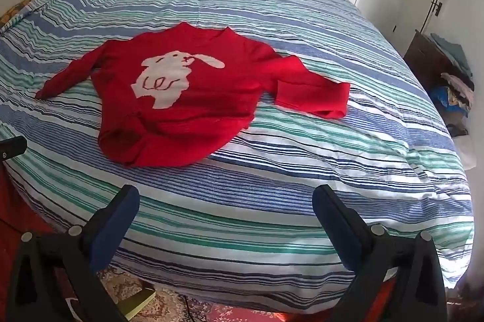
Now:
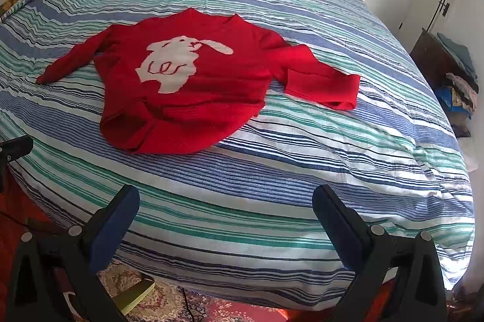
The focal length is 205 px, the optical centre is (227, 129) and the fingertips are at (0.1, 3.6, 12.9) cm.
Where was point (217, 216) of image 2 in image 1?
[209, 224]
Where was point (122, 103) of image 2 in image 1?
[119, 118]
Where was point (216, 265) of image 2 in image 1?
[209, 271]
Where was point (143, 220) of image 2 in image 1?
[139, 228]
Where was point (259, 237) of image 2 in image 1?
[250, 243]
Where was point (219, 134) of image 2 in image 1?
[210, 146]
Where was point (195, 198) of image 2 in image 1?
[188, 207]
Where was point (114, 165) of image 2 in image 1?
[112, 178]
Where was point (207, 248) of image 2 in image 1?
[200, 254]
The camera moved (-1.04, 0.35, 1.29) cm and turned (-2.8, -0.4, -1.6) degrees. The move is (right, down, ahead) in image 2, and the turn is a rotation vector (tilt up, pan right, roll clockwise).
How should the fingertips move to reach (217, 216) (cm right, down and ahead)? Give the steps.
Same point in image 1: (209, 224)
Lens distortion: small
With the camera's turn undone = (209, 224) rotated by (2.8, 0.4, 1.6) degrees = (208, 212)
Disparity in x = 208 - 217 = -9 px, too small to triangulate
Depth by eye ~ 20.4 cm
Right of the camera ~ -1.1 cm
Down from the camera ~ 9.3 cm
From the fingertips = (right, down, depth) - fingertips = (-1.1, 9.3, 20.4) - (0.1, 3.6, 12.9) = (-1.2, 5.7, 7.5) cm
Between the fingers? no
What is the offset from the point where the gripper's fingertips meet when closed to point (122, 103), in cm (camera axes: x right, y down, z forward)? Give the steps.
Same point in image 1: (119, 118)
Lens distortion: too large to triangulate
Depth by eye ~ 26.5 cm
Right of the camera ~ -14.9 cm
Down from the camera ~ -3.7 cm
From the fingertips = (right, down, depth) - fingertips = (-14.9, -3.7, 26.5) - (0.1, 3.6, 12.9) = (-15.0, -7.3, 13.6) cm
Between the fingers? no
